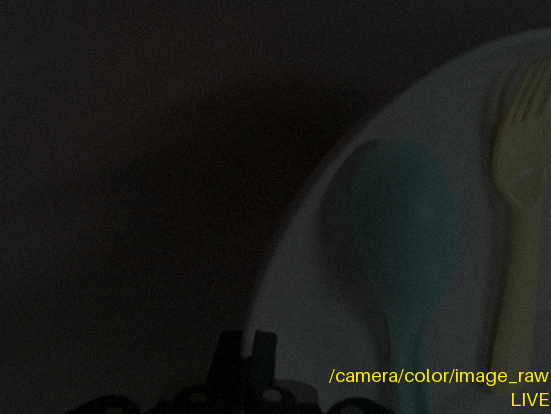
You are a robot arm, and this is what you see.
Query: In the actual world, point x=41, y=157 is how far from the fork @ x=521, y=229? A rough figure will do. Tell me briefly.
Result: Roughly 20cm.
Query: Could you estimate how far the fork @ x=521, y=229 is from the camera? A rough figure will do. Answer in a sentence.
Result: I'd estimate 19cm.
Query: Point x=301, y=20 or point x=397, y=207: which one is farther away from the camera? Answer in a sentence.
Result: Point x=301, y=20 sits farther back.
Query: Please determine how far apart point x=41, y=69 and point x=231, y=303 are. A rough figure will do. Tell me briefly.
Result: Best guess: 14cm.
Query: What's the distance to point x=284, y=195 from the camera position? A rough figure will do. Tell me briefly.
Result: 25cm or so.
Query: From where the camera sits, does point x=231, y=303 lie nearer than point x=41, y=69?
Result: No.
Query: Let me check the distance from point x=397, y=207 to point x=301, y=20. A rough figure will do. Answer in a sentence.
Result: It comes to 11cm.
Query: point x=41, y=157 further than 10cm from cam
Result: Yes.
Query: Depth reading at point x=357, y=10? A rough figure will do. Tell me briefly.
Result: About 23cm from the camera.
